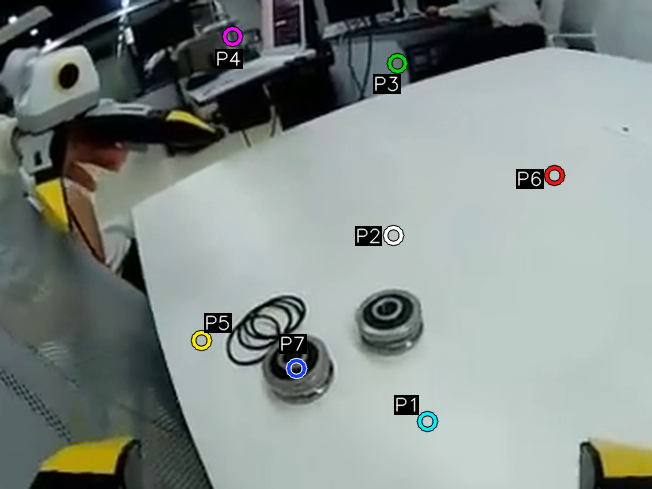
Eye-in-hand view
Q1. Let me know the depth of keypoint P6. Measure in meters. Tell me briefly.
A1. Roughly 0.363 meters from the viewpoint.

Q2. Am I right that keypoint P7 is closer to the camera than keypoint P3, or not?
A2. Yep

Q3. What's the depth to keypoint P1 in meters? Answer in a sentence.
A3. It's 0.192 meters away.

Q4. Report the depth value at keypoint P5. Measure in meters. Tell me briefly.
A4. Looks like 0.297 meters.

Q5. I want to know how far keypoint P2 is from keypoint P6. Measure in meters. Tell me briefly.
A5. 0.189 meters or so.

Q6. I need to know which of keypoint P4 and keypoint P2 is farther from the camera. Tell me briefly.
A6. Keypoint P4, by depth.

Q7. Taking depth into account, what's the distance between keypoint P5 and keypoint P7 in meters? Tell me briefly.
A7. About 0.109 meters apart.

